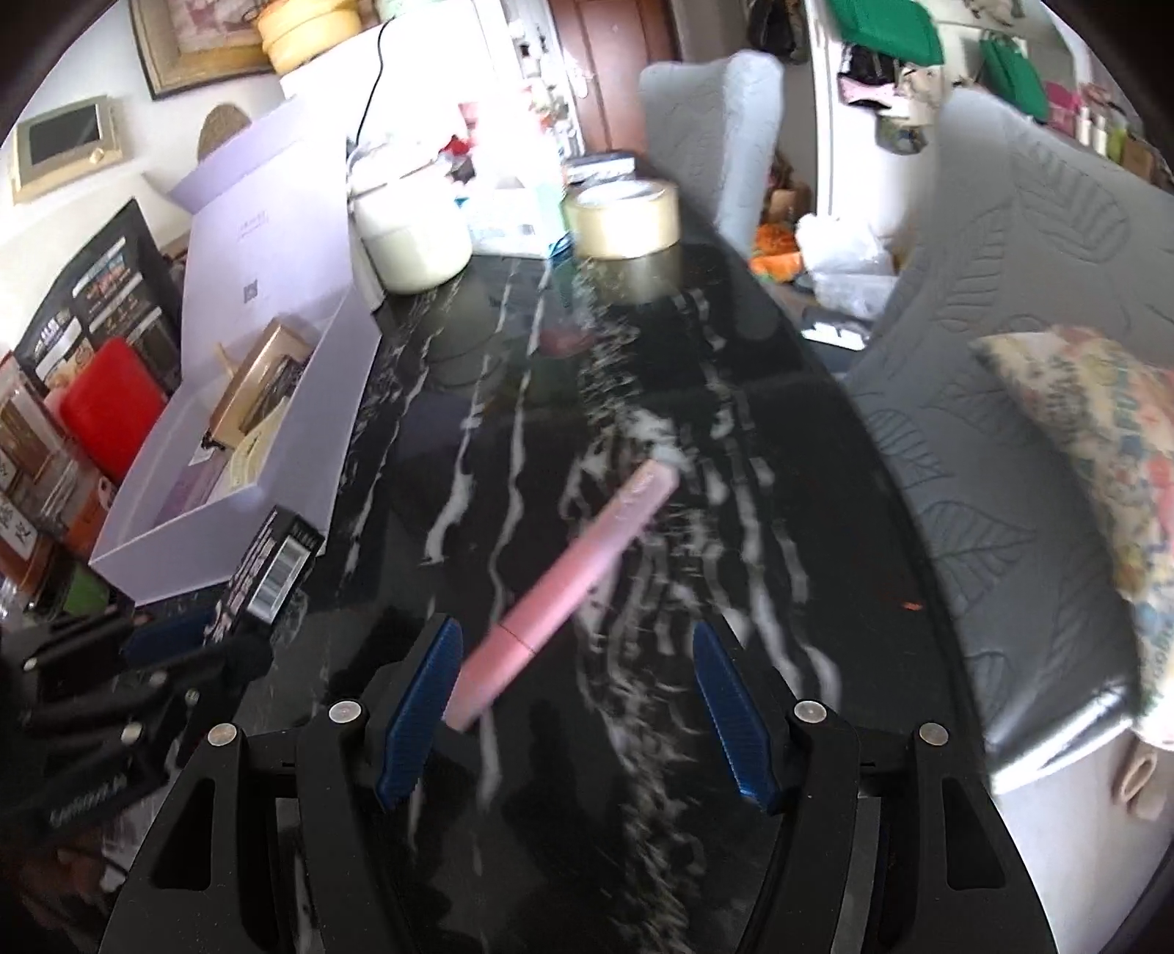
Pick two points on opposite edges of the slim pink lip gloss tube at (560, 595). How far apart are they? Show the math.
Real size ~ 1.7 cm
Edges: (541, 579), (575, 609)
Size in the image = sqrt((575 - 541)**2 + (609 - 579)**2) = 45 px
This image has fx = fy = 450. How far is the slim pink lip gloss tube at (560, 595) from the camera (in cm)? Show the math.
Depth = focal length * real size / size in the image = 450 * 1.7 / 45 = 17.0 cm
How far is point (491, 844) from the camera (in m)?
0.119
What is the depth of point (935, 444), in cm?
26.9
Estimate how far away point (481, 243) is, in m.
0.405
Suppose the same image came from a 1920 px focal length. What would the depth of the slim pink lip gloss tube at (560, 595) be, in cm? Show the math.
Depth = focal length * real size / size in the image = 1920 * 1.7 / 45 = 72.5 cm
